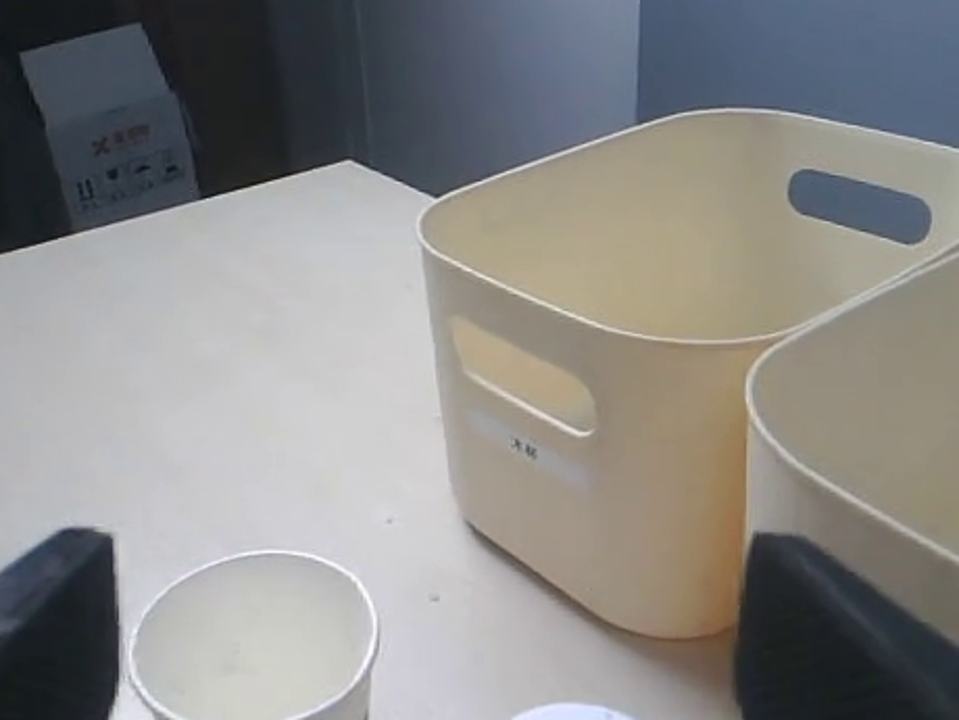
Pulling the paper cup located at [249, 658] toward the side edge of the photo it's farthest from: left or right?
right
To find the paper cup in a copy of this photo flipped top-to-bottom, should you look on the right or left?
left
